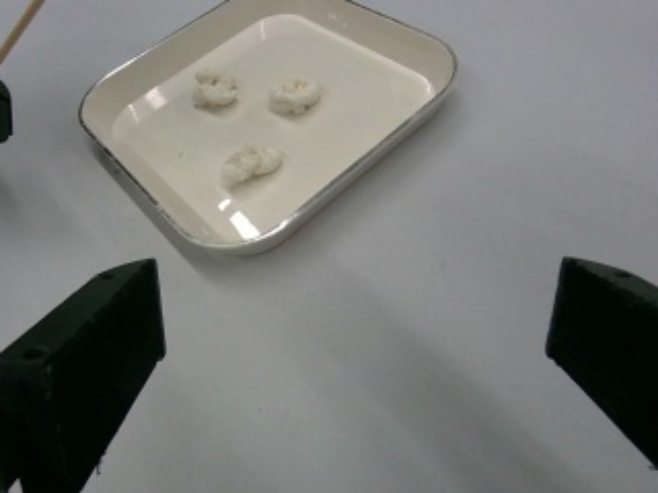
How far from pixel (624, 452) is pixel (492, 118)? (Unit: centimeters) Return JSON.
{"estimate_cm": 14.2}
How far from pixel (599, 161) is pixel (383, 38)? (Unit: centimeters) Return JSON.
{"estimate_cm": 12.1}
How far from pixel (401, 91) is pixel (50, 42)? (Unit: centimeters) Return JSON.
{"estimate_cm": 25.1}
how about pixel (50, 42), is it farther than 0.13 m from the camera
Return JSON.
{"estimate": true}
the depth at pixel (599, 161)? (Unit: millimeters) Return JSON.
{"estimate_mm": 187}
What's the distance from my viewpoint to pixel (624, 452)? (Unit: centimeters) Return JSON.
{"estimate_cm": 13.0}
